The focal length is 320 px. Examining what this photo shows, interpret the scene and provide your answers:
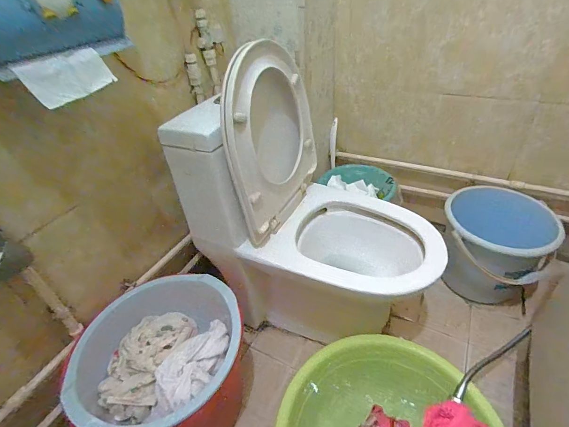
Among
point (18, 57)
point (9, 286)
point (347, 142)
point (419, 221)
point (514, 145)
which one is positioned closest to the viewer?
point (18, 57)

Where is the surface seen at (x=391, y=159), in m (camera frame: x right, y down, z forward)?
(0.444, -0.225, 1.301)

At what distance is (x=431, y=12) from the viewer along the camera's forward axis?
98.9cm

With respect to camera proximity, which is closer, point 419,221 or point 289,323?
point 419,221

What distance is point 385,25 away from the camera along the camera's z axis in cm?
106.6

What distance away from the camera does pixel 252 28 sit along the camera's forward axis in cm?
100.6

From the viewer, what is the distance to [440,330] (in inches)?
40.80

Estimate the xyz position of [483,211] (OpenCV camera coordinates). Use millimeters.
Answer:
(753, -9, 1192)

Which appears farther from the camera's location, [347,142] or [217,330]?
[347,142]

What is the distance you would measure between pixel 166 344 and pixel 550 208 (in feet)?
4.060

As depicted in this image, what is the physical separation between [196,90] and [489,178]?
3.446ft

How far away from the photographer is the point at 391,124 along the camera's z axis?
1247mm

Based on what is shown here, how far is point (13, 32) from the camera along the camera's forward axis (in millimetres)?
459

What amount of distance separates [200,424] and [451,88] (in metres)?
1.294

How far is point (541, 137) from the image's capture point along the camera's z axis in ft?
3.328

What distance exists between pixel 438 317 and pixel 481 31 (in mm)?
911

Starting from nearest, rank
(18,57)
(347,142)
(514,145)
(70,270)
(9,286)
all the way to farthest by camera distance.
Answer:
1. (18,57)
2. (9,286)
3. (70,270)
4. (514,145)
5. (347,142)

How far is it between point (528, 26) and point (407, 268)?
0.787 metres

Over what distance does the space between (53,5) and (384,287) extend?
81.4cm

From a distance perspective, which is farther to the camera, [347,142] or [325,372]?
[347,142]

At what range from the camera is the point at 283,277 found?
1051 mm

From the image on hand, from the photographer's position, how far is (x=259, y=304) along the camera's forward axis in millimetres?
1053

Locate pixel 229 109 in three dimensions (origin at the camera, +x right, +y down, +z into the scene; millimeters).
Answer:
(-109, -207, 627)
